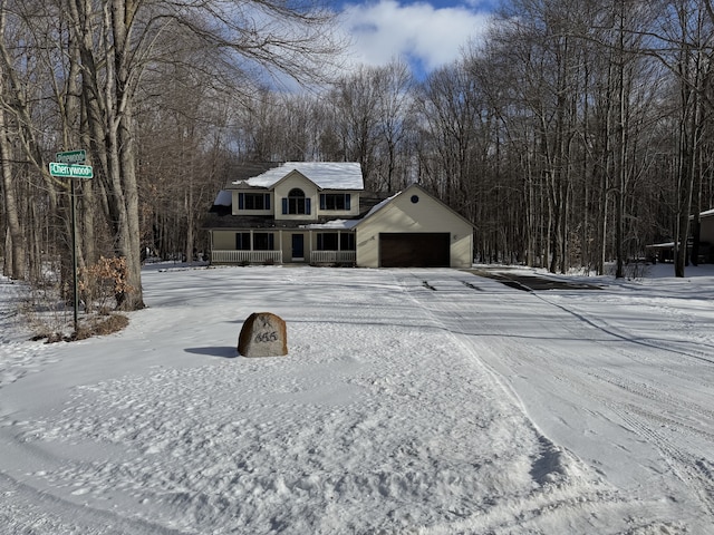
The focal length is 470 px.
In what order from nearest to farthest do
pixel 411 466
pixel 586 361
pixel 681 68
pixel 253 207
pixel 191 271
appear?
pixel 411 466, pixel 586 361, pixel 681 68, pixel 191 271, pixel 253 207

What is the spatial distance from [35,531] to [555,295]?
44.2ft

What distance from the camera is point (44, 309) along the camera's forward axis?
10000 millimetres

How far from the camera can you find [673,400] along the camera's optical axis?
201 inches

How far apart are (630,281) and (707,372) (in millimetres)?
13218

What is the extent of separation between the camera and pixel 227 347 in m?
7.34

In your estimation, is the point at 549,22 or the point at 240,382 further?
the point at 549,22

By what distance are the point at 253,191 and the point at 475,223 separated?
71.2ft

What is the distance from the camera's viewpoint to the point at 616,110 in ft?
77.1

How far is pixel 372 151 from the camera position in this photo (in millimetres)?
46719

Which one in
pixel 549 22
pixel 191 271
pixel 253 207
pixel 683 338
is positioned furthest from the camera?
pixel 253 207

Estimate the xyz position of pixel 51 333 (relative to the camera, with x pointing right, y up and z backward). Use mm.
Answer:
(-5321, -1158, -8219)

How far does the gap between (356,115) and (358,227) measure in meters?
20.6

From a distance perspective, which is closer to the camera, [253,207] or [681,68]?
[681,68]

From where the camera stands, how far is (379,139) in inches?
1829

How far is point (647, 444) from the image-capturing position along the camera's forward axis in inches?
156

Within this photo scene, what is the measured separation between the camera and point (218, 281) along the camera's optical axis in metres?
18.9

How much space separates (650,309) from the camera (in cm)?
1120

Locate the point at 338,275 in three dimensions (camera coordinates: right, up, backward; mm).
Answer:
(-859, -390, -21984)

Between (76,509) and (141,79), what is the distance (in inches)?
461

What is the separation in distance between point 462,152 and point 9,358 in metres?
41.3

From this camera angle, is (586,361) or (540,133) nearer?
(586,361)

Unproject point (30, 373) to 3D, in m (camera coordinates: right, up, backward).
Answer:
(-4.27, -1.39, -6.16)
